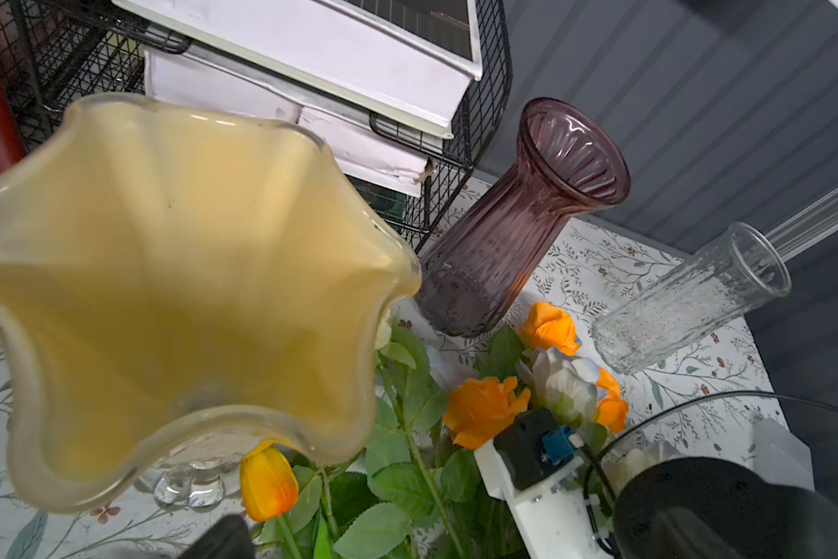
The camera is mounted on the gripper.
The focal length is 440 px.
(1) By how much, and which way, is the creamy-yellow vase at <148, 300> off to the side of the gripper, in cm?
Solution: 14.1 centimetres to the left
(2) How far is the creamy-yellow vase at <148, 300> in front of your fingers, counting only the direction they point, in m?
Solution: 0.118 metres
